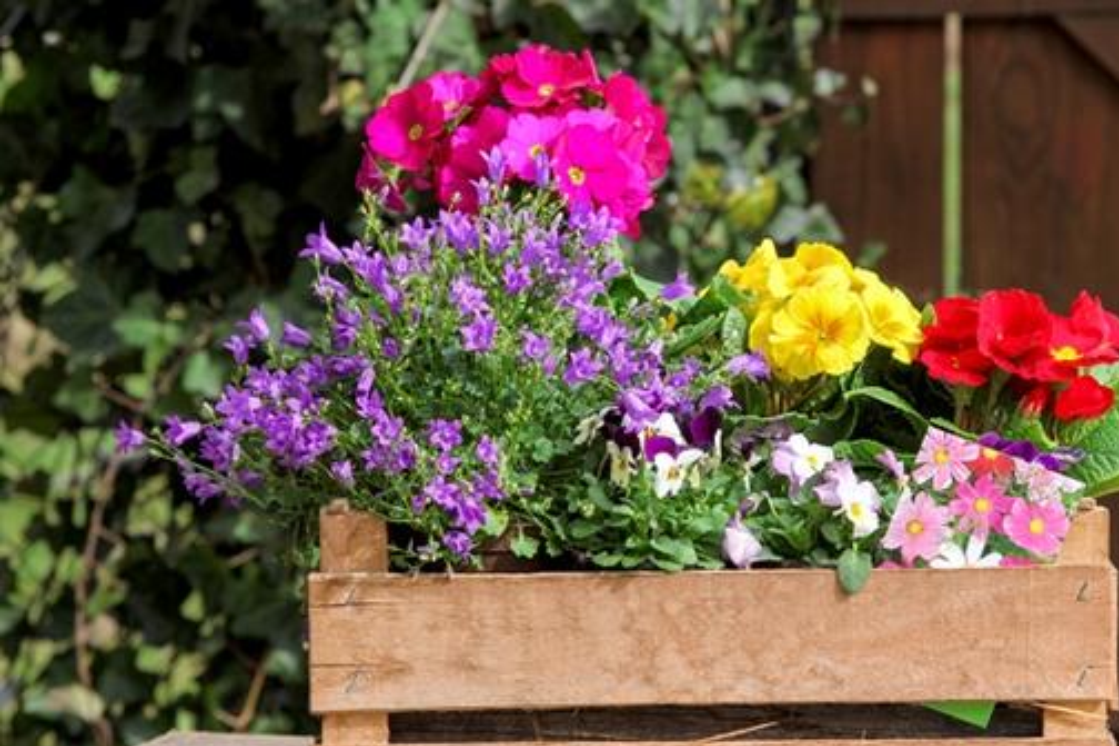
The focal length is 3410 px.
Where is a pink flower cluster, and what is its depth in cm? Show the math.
Pixel: (520, 134)
Edges: (367, 136), (664, 134)
Span in pixels = sqrt((664 - 367)**2 + (136 - 134)**2) = 297 px
True span ~ 14.6 cm
Distance from the camera = focal length * true span / span in pixels = 3410 * 14.6 / 297 = 167.6 cm
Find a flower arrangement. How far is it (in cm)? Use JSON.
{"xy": [662, 376], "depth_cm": 159.4}
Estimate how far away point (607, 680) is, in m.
1.574
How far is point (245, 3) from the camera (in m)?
2.467
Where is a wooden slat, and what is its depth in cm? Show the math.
Pixel: (709, 640)
Edges: (316, 647), (1115, 633)
Span in pixels = sqrt((1115 - 316)**2 + (647 - 633)**2) = 799 px
True span ~ 36.9 cm
Distance from the camera = focal length * true span / span in pixels = 3410 * 36.9 / 799 = 157.5 cm
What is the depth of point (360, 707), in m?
1.578
